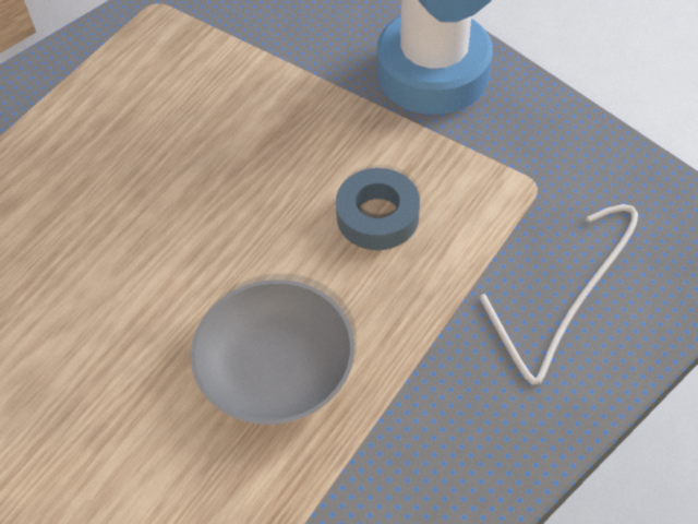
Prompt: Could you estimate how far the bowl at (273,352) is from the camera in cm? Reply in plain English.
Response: 65.7 cm or so.

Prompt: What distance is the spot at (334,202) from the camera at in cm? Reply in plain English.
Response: Looks like 73.1 cm.

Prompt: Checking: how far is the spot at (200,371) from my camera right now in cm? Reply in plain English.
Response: The camera is 63.3 cm from the spot at (200,371).

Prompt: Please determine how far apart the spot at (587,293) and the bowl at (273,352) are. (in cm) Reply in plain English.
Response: Looks like 21.9 cm.

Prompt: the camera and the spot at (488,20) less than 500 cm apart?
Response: Yep.

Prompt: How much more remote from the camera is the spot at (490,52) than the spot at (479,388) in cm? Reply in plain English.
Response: About 12.6 cm.

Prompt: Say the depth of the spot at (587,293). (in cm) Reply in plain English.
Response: Close to 67.8 cm.

